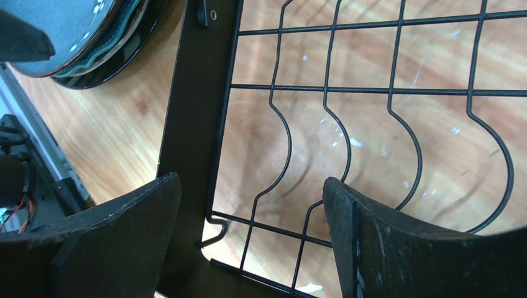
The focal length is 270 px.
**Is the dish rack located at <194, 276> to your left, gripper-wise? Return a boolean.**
true

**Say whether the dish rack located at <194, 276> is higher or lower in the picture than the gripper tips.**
lower

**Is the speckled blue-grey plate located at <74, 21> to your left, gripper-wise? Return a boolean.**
true

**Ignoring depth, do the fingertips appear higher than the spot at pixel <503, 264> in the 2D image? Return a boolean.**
true

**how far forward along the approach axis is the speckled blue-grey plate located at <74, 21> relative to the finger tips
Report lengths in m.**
0.166 m

